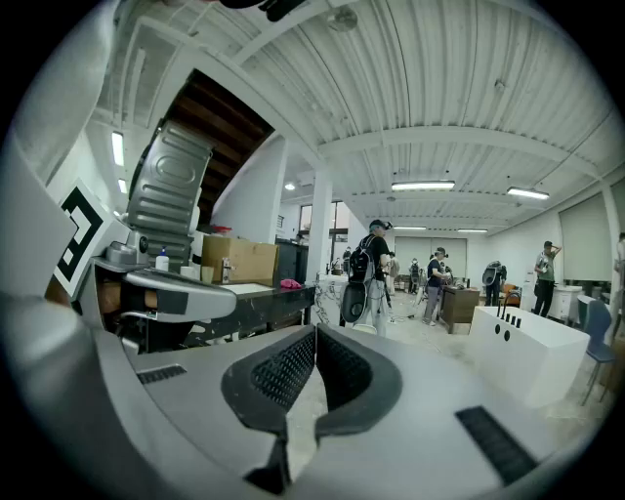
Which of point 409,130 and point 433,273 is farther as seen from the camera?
point 433,273

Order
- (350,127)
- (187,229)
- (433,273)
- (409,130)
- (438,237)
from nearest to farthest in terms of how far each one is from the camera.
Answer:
1. (187,229)
2. (409,130)
3. (350,127)
4. (433,273)
5. (438,237)

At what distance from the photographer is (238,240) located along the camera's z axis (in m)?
1.08

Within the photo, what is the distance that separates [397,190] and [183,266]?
410.1 centimetres

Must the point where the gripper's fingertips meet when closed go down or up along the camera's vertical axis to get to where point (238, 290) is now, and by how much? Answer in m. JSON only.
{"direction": "down", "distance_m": 0.177}

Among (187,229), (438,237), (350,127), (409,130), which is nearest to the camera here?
(187,229)

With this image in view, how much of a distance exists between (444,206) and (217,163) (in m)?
5.35

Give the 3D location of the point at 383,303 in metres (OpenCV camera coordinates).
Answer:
(0.755, 0.567, 1.548)

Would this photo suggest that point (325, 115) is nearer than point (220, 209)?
Yes

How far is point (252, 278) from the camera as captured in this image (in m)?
1.25

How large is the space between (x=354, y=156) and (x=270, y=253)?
2.27 meters

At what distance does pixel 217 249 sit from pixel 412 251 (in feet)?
19.37

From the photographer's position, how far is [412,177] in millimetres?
2524

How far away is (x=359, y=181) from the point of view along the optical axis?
308.1 centimetres

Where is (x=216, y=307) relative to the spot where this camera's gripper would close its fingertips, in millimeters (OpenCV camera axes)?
(-80, -6, 3)

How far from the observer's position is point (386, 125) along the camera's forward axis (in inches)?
60.25

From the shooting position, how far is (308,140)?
177.3cm

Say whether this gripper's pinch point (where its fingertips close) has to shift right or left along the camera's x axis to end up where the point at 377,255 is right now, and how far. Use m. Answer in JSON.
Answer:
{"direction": "right", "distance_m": 0.669}

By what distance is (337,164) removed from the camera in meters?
2.61

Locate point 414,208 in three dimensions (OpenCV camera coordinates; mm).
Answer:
(2960, -1360, 3898)

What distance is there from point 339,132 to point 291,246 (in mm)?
1864

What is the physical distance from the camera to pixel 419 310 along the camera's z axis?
3.15 metres

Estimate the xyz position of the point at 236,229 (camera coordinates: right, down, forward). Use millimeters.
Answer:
(-1152, -351, 1964)

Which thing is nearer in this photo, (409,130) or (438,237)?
(409,130)

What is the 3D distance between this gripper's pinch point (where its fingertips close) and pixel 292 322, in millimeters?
1822

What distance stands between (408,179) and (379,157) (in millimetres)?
923

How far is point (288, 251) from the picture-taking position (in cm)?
209.2
